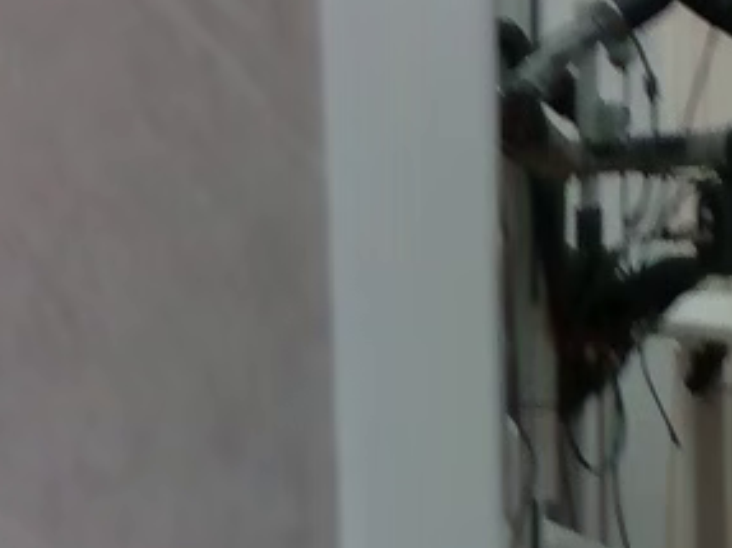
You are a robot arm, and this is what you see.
point (705,449) observed depth: 3.15 metres
extra camera distance point (705,495) compared to point (128,212): 2.63 metres
d_depth(point (644,187), point (77,29)): 1.61 metres
deeper of point (207,44) and point (710,240): point (710,240)
